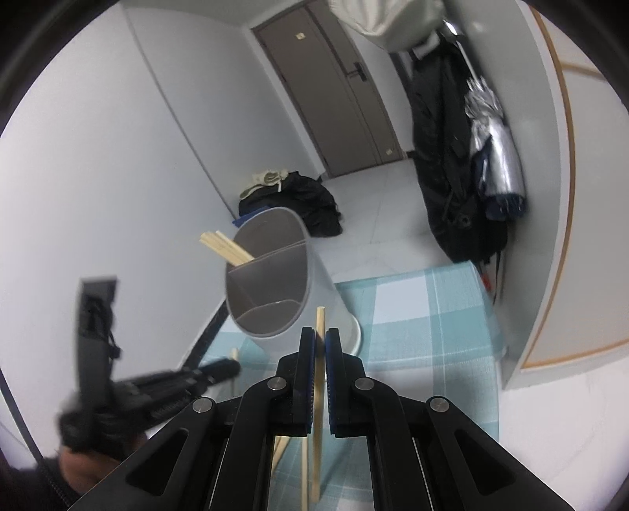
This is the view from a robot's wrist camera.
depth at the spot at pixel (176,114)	1.011 meters
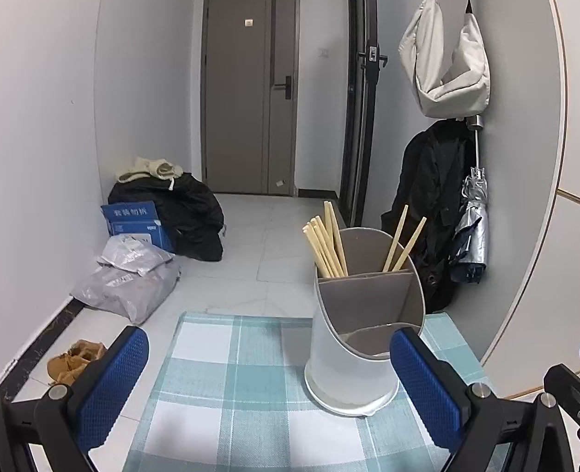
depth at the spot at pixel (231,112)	2.320 meters
